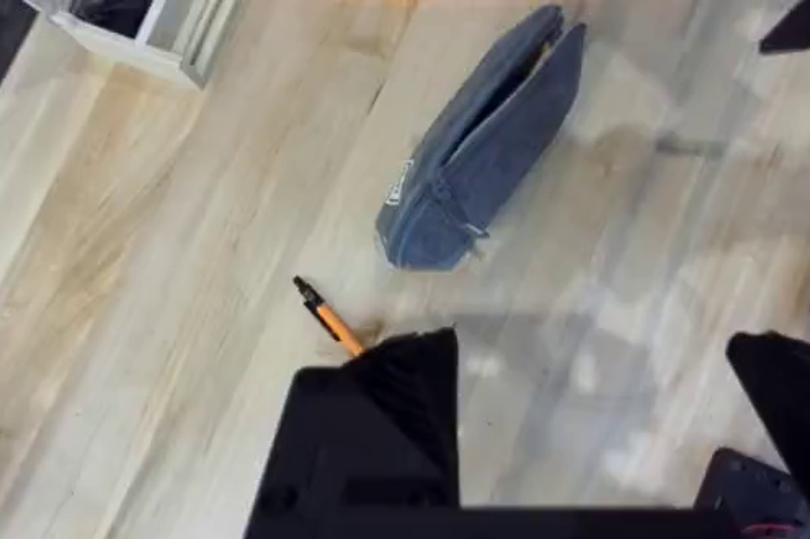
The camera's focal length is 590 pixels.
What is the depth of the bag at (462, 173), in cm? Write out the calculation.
Actual size ≈ 22.0 cm
Endpoints: (398, 266), (561, 33)
Size in the image = √((561 - 398)² + (266 - 33)²) = 284 px
Depth = focal length · actual size / size in the image = 590 · 22.0 / 284 = 45.7 cm
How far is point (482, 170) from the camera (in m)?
0.437
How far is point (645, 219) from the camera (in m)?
0.501
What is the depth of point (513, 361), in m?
0.491
